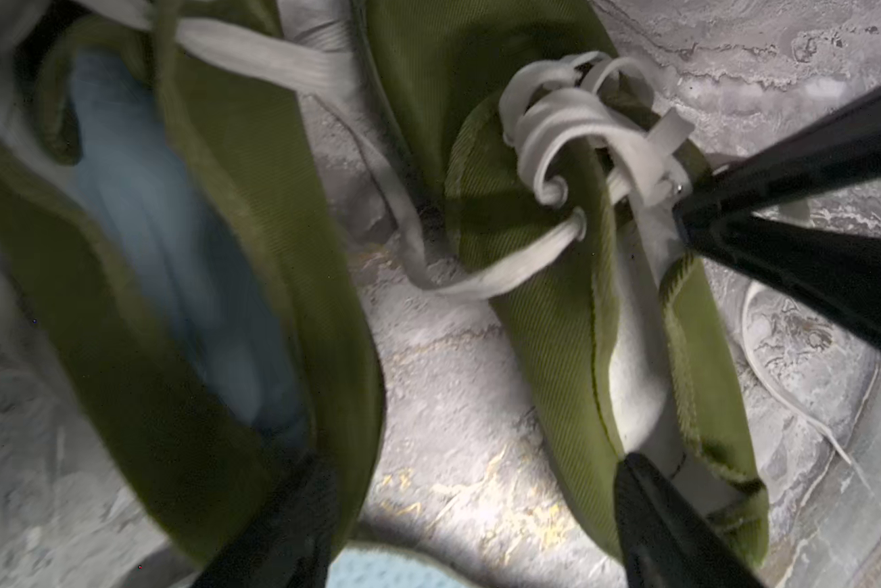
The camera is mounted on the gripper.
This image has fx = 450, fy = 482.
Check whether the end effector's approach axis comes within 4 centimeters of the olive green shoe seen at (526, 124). no
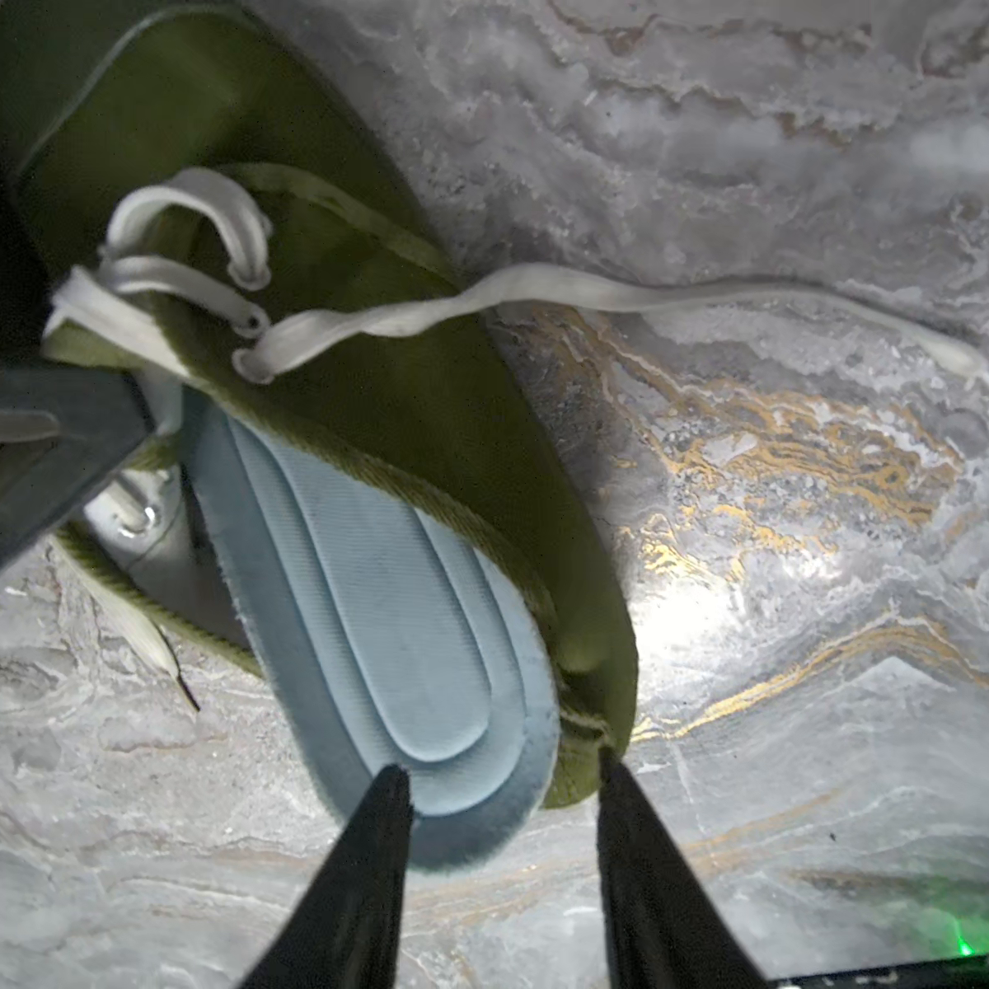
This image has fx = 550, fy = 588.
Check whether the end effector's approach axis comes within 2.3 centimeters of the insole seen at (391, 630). no
